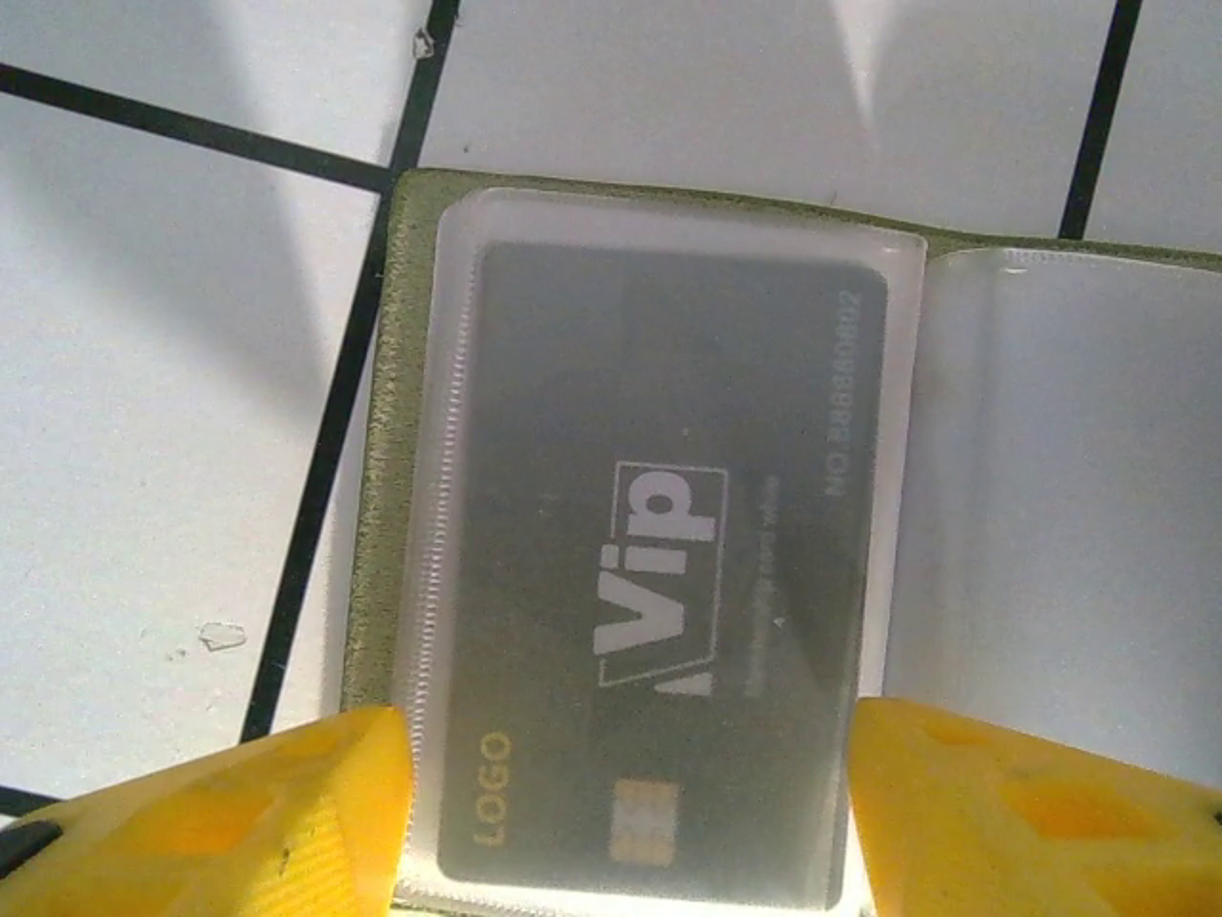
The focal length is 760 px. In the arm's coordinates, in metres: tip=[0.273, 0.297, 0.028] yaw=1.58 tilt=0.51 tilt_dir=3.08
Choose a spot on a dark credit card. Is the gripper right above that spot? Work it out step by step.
Dark credit card: at (659, 574)
Going straight down, the gripper lands at: (624, 727)
Error right in the picture ≈ 0.005 m
Error up in the picture ≈ 0.020 m
Picture right, in the arm's axes = (cos(yaw), sin(yaw)) = (cos(1.58), sin(1.58)) = (-0.009, 1.000)
Picture up, in the arm's axes = (-sin(yaw), cos(yaw)) = (-1.000, -0.009)
Move = error right × picture right + error up × picture up = 0.005 × (-0.009, 1.000) + 0.020 × (-1.000, -0.009) = (-0.020, 0.005) m
Target = tip + move = (0.273, 0.297) + (-0.020, 0.005) = (0.253, 0.302) m
Distance to move = √((-0.020)² + 0.005²) = 0.021 m
Lined up (within 0.02 m)? 0.021 ≥ 0.02, so no
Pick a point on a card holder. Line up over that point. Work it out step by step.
Card holder: at (1051, 497)
Going straight down, the gripper lands at: (624, 727)
Error right in the picture ≈ 0.063 m
Error up in the picture ≈ 0.029 m
Picture right, in the arm's axes = (cos(yaw), sin(yaw)) = (cos(1.58), sin(1.58)) = (-0.009, 1.000)
Picture up, in the arm's axes = (-sin(yaw), cos(yaw)) = (-1.000, -0.009)
Move = error right × picture right + error up × picture up = 0.063 × (-0.009, 1.000) + 0.029 × (-1.000, -0.009) = (-0.030, 0.063) m
Target = tip + move = (0.273, 0.297) + (-0.030, 0.063) = (0.243, 0.360) m
Distance to move = √((-0.030)² + 0.063²) = 0.070 m
Lined up to begin with (within 0.02 m)? 0.070 ≥ 0.02, so no
